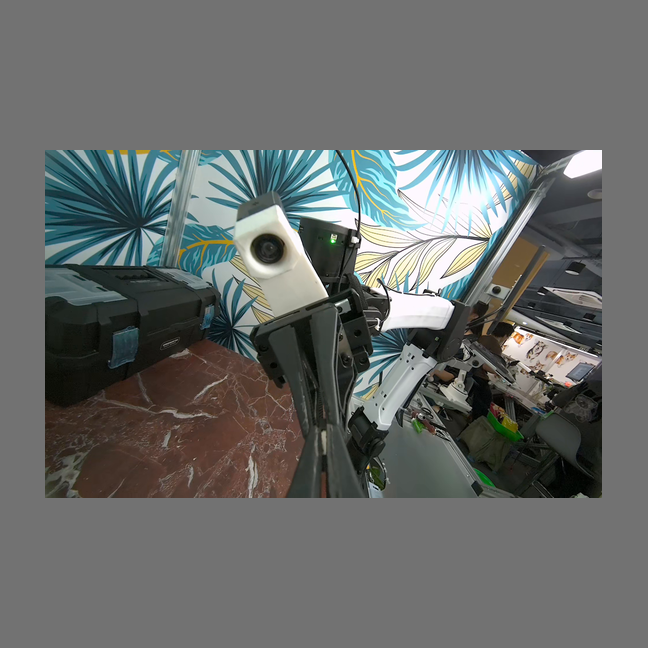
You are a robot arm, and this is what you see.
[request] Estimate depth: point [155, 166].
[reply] 21.4 inches
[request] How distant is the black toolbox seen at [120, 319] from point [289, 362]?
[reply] 17.0 inches
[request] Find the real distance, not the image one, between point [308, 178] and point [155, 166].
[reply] 16.9 inches
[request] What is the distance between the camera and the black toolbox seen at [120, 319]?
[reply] 14.5 inches
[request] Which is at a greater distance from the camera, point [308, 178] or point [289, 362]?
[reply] point [308, 178]
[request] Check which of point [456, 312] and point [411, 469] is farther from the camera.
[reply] point [411, 469]
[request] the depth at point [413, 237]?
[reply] 26.3 inches
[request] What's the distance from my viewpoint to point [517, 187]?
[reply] 24.7 inches
